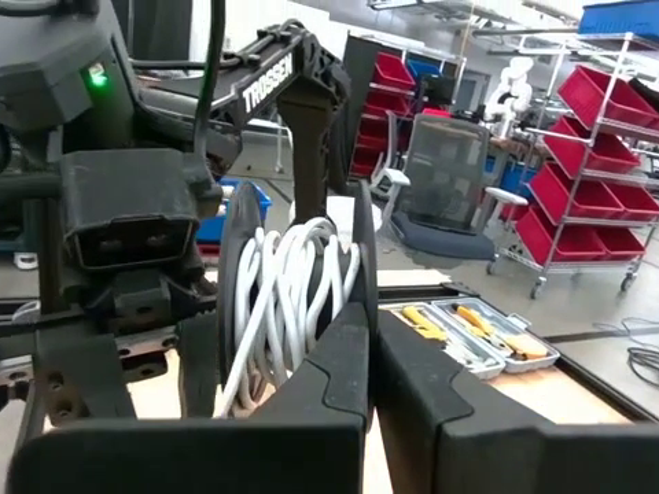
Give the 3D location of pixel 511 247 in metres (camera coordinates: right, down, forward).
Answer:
(1.435, 0.005, 3.506)

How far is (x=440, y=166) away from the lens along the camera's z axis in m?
2.697

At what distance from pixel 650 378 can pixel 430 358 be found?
295.0cm

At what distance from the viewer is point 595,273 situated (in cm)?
393.1

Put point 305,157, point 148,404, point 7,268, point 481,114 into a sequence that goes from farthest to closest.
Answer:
1. point 481,114
2. point 7,268
3. point 305,157
4. point 148,404

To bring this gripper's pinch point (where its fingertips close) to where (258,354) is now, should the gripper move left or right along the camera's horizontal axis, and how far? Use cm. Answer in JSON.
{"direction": "left", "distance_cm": 2.8}

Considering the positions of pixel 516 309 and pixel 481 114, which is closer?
pixel 516 309

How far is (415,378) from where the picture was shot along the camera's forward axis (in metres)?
0.069

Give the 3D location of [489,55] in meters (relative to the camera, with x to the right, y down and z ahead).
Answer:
(1.987, -2.381, 5.513)

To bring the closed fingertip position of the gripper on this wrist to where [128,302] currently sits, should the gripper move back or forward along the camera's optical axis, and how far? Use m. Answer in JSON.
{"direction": "forward", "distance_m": 0.077}

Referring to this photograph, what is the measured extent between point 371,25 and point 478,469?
5980 mm

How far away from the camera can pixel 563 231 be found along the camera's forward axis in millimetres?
3193

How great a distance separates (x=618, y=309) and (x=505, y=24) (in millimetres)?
3870

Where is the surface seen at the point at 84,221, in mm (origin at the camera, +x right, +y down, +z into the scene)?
(-91, -9, 164)

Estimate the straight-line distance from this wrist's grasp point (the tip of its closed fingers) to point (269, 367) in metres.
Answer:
0.028

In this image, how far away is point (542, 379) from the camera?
0.684 m

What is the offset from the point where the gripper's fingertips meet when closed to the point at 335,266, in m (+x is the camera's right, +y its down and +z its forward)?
(-0.008, -0.014, 0.007)

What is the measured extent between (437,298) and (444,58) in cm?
518.8

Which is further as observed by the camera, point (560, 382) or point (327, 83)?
point (560, 382)

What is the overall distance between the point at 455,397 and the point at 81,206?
156 millimetres

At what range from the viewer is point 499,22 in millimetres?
5432

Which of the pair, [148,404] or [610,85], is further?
[610,85]

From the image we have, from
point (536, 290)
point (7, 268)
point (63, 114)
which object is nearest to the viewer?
point (63, 114)

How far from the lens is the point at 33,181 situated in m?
0.191

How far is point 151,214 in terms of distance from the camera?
0.172 metres

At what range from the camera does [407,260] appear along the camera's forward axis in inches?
96.82

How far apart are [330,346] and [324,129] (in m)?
0.483
